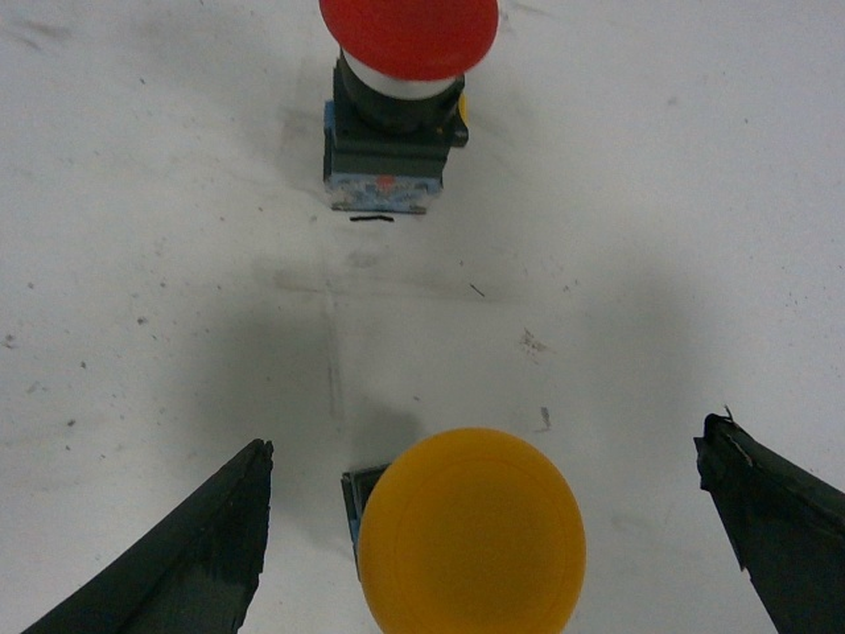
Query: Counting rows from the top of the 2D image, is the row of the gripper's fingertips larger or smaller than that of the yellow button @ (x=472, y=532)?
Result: smaller
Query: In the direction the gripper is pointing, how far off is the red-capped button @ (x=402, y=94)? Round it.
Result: 6 centimeters
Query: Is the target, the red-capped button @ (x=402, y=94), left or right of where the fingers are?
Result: left
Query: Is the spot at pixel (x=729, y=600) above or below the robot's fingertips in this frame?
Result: below
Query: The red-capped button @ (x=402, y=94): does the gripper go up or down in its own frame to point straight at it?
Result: up
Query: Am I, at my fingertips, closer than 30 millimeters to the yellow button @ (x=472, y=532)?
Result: yes
